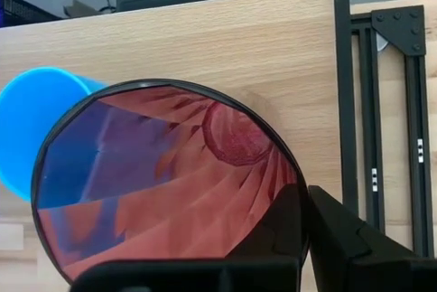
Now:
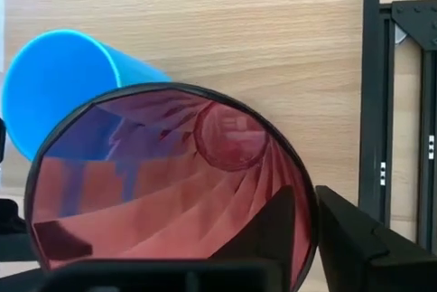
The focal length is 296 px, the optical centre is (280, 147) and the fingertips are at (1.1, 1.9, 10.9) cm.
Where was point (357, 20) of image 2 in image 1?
[332, 34]
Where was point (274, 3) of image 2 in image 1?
[251, 23]
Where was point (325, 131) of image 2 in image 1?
[309, 144]
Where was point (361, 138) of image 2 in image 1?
[341, 148]
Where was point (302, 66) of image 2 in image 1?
[281, 82]
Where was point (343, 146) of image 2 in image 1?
[328, 157]
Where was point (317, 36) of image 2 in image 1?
[294, 52]
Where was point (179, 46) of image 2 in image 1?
[163, 71]
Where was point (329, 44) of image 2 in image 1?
[306, 60]
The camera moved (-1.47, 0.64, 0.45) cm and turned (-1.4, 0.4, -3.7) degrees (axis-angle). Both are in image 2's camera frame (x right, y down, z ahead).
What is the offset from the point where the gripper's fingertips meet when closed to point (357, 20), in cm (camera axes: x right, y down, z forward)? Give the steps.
In image 1: (332, 34)
Lens distortion: small
Corrected for the turn = (332, 34) rotated by (1.4, -0.4, 3.7) degrees = (338, 29)
Shift in x = 338 - 357 = -19 px
Pixels from centre = 338 - 280 = 58 px
Depth = (focal length * move right - pixels from centre * move ahead) / shift = (296 * (-1.47) - 58 * 0.45) / (-19) = (-435.12 - 26.1) / (-19) = -461.22 / (-19) = 24.3 cm
Right of the camera = (x - centre x) * depth / focal length = (357 - 280) * 24.3 / 296 = 6.3 cm
Down from the camera = (y - centre y) * depth / focal length = (20 - 147) * 24.3 / 296 = -10.4 cm
Offset = (right, down, depth) - fingertips = (6.3, -10.4, 24.3) - (1.1, 1.9, 10.9) = (5.2, -12.3, 13.4) cm
If I closed now, would that point be between the fingertips? no
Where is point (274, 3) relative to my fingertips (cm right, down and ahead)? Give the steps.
In image 1: (251, 23)
Lens distortion: small
Corrected for the turn = (251, 23) rotated by (1.4, -0.4, 3.7) degrees = (257, 13)
Shift in x = 257 - 274 = -17 px
Pixels from centre = 257 - 280 = -23 px
Depth = (focal length * move right - pixels from centre * move ahead) / shift = (296 * (-1.47) - (-23) * 0.45) / (-17) = (-435.12 - (-10.35)) / (-17) = -424.77 / (-17) = 25.0 cm
Right of the camera ≈ -0.6 cm
Down from the camera ≈ -12.3 cm
Offset = (right, down, depth) - fingertips = (-0.6, -12.3, 25.0) - (1.1, 1.9, 10.9) = (-1.7, -14.2, 14.1) cm
If I closed now, would that point be between the fingertips? no
